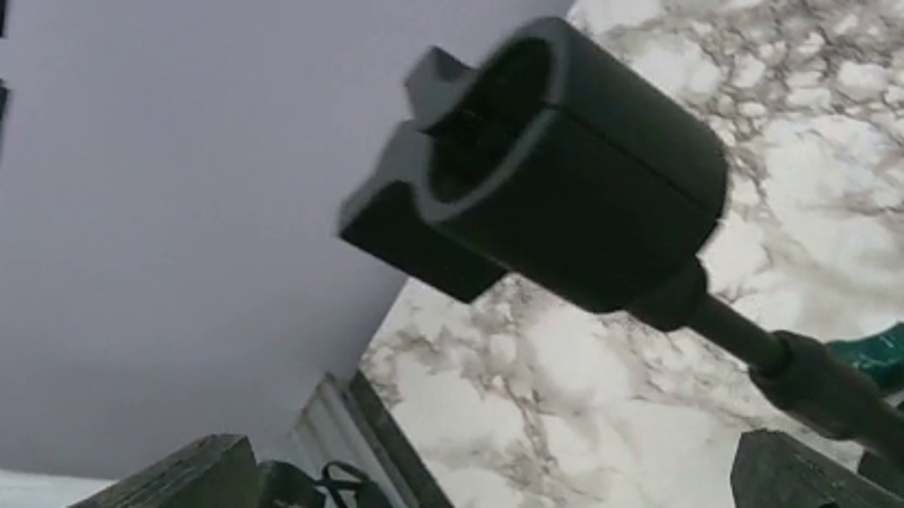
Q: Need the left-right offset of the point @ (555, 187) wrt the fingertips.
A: 1.0 cm to the right
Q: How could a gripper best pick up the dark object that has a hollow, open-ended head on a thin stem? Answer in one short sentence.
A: Close the jaws gently around its thin stem and keep the wider head clear.
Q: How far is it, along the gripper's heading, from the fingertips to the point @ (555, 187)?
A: Roughly 2.6 cm
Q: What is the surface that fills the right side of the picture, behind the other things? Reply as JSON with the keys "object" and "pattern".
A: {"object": "countertop or tabletop", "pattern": "white marble look with grey-brown veins"}
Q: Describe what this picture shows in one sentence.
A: A dark object with a hollow, open-ended head on a thin stem is seen close up over a white marble-patterned surface, with a plain greyish-lavender area to the left and gripper jaw tips at the bottom edge.
